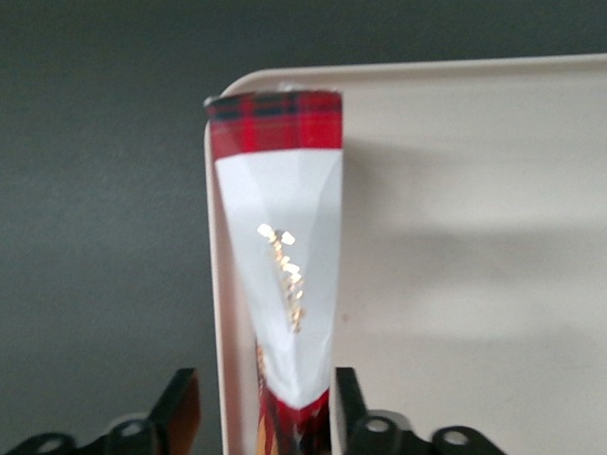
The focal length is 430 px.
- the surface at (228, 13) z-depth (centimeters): 22.6
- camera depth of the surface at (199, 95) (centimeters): 22.9
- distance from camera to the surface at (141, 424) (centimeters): 11.2
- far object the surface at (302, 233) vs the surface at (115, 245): surface at (115, 245)
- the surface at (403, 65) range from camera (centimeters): 22.1
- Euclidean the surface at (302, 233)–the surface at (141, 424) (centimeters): 6.8
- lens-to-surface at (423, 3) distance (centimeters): 22.4
